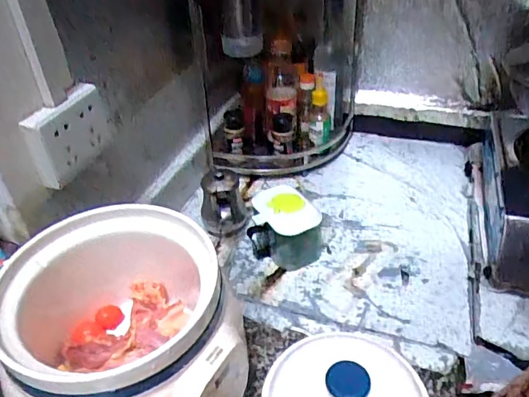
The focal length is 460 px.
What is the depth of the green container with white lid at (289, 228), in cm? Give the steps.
Endpoints: (285, 184), (285, 270)
Real size: about 13.5 cm
Size in the image = 270 - 184 = 86 px
Depth = focal length * real size / size in the image = 460 * 13.5 / 86 = 72.2 cm
